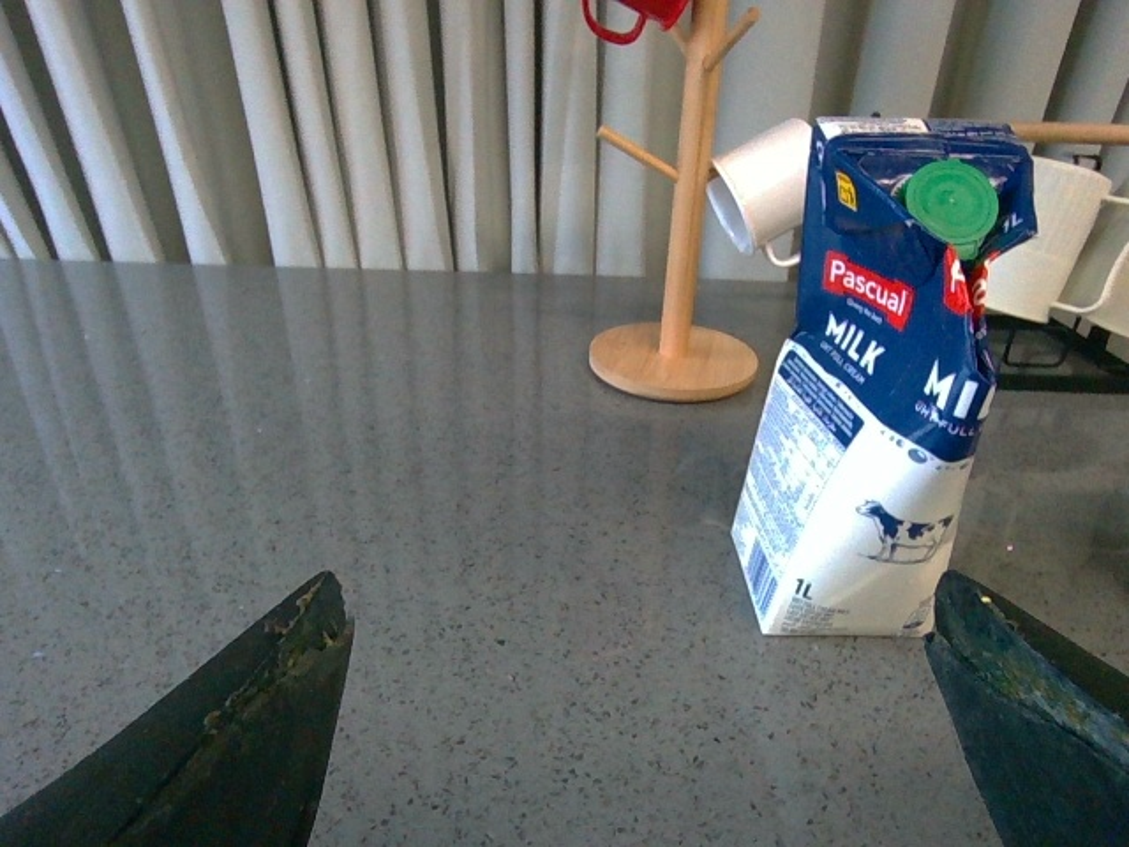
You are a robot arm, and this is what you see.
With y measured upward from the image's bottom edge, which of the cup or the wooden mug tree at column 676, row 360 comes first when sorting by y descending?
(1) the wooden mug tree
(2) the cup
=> 2
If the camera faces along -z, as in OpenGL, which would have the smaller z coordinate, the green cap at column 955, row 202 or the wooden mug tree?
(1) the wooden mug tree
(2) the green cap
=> 1
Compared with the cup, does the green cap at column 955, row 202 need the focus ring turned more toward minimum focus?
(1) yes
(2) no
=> 1
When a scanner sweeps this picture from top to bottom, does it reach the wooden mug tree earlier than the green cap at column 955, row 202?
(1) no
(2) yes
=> 1
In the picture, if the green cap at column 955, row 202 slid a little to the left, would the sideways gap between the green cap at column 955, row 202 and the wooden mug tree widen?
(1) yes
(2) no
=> 2
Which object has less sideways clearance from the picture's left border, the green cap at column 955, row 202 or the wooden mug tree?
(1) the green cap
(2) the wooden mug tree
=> 2
